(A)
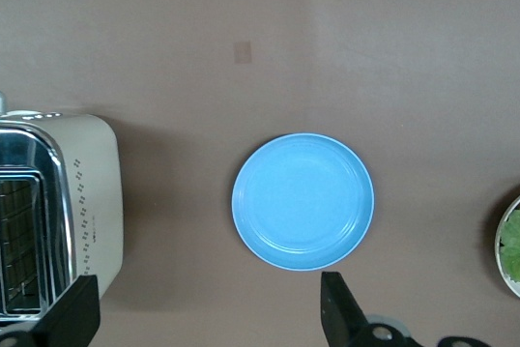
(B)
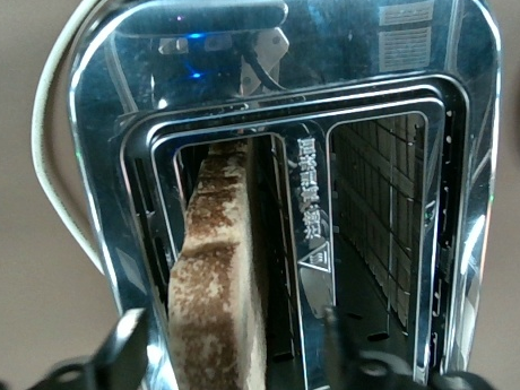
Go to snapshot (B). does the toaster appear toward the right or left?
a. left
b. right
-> b. right
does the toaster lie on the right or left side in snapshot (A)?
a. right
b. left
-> b. left
